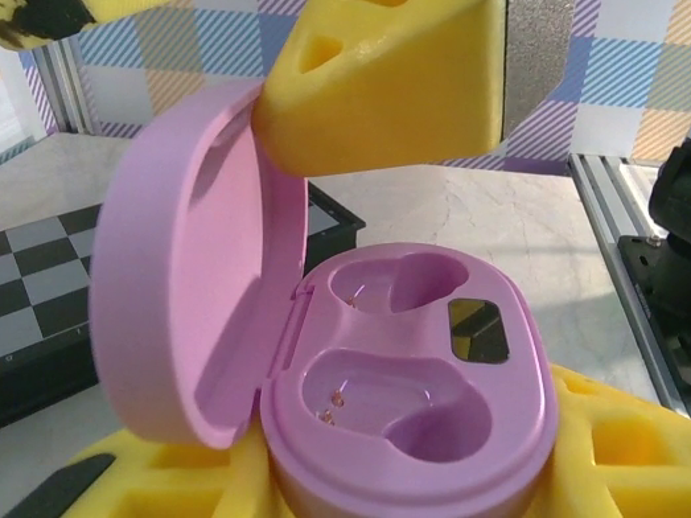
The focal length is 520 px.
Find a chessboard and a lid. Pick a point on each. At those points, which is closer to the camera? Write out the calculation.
Chessboard: at (42, 365), depth ≈ 33.5 cm
Lid: at (225, 200), depth ≈ 7.4 cm
Comparison: 7.4 < 33.5
Closer: lid
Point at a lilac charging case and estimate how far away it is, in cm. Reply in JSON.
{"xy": [213, 338], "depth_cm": 6.8}
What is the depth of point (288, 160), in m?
0.076
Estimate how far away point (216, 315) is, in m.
0.070
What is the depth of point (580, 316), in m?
0.450
